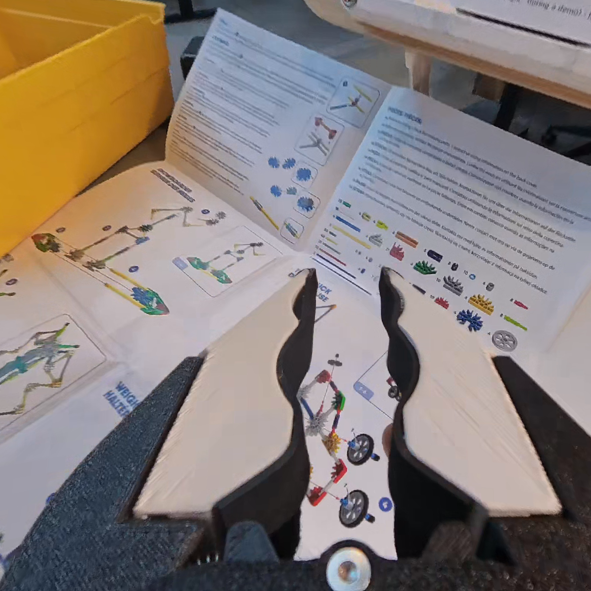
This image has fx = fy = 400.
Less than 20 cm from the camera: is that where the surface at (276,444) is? Yep.
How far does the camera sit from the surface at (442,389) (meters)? ~0.080 m.
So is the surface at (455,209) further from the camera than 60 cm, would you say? Nope.
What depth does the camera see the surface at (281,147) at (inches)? ~13.3 in.
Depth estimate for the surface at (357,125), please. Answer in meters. ~0.305 m.
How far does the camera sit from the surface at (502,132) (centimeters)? ~24.8 cm.
